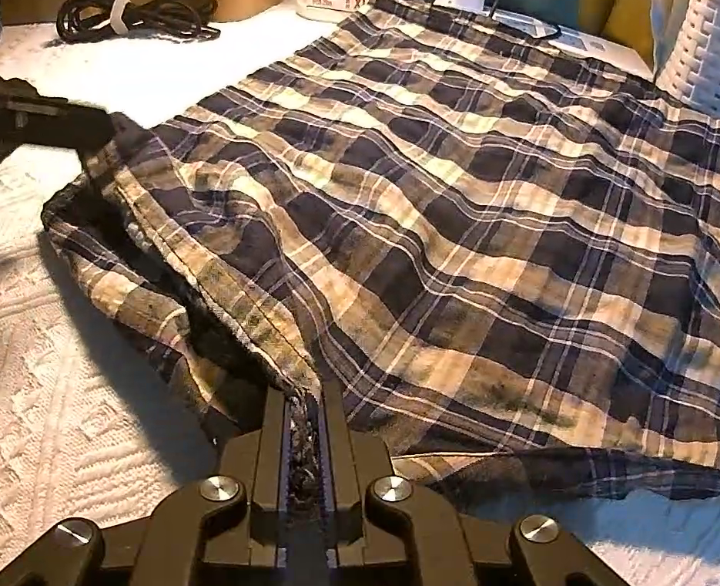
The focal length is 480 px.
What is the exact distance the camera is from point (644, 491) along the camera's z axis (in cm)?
12.8

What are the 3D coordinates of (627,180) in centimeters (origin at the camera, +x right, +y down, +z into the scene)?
(13.5, -5.4, 20.5)

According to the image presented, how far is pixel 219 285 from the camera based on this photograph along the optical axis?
137 millimetres

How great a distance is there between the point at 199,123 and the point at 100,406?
15.4cm

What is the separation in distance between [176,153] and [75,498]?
15.5cm

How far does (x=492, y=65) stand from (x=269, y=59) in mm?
153

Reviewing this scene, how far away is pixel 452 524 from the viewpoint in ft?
0.23

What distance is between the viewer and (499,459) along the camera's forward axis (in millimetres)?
117

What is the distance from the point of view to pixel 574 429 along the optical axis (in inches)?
5.02

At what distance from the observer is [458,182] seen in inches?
7.77

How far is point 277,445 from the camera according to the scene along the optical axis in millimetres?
92

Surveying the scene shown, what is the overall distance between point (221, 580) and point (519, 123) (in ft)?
0.81

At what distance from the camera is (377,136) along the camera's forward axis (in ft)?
0.71

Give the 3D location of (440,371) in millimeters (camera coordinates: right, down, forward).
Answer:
(24, 23, 137)

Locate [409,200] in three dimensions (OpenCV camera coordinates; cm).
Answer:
(2.0, -3.6, 18.5)

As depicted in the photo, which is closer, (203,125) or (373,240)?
(373,240)

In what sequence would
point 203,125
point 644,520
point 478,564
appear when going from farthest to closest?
point 203,125 > point 644,520 > point 478,564

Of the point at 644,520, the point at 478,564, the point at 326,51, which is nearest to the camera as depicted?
the point at 478,564

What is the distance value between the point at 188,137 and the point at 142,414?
14.0cm

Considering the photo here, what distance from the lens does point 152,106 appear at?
0.25 meters

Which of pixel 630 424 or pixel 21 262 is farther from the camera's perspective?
pixel 21 262

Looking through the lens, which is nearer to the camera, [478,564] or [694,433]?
[478,564]

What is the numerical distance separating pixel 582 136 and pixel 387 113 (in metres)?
0.11
